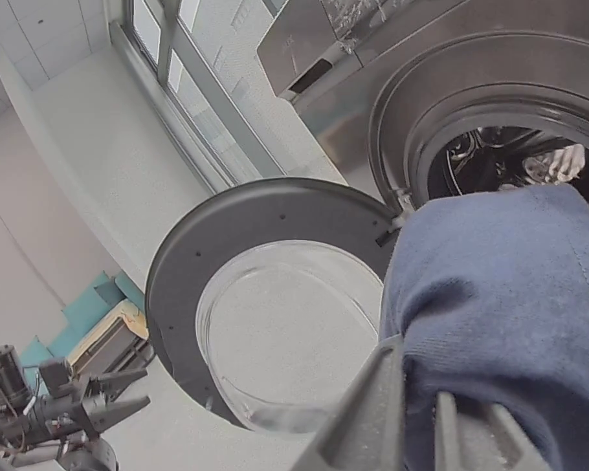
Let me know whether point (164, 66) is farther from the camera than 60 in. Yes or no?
Yes.
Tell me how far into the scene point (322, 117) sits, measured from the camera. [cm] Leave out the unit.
46.8
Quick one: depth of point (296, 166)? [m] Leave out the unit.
2.730
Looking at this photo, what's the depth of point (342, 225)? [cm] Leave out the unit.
47.0
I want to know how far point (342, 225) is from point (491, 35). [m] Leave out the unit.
0.318
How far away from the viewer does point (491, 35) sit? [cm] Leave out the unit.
19.3
